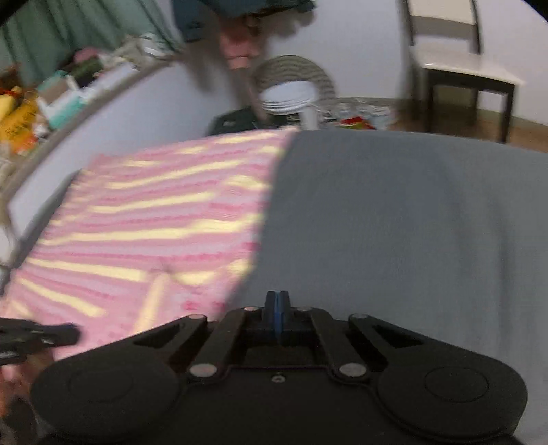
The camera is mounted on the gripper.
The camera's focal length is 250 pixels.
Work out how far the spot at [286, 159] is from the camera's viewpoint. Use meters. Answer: The depth of the spot at [286, 159] is 0.257m.
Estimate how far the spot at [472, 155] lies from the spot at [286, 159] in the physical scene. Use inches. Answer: In the real scene, the spot at [286, 159] and the spot at [472, 155] are separated by 7.7in, point to point.
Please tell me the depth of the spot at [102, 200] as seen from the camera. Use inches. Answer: The spot at [102, 200] has a depth from the camera of 14.1in.
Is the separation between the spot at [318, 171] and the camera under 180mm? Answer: Nope
